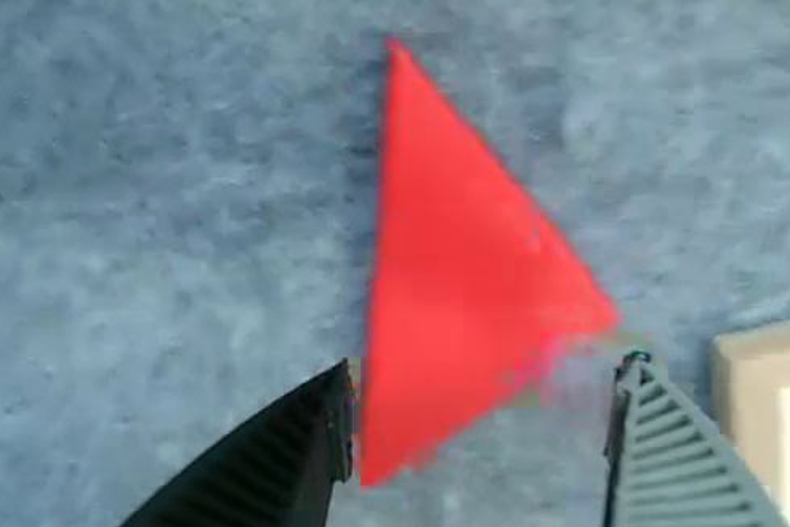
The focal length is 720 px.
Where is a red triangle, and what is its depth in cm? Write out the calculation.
Position in the image: (479, 284)
Endpoints: (377, 263), (594, 280)
Apparent size = sqrt((594 - 377)^2 + (280 - 263)^2) = 218 px
Real size ≈ 4.3 cm
Depth = focal length * real size / apparent size = 720 * 4.3 / 218 = 14.2 cm
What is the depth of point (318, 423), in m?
0.114
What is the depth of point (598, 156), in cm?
13.0
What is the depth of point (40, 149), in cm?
12.7
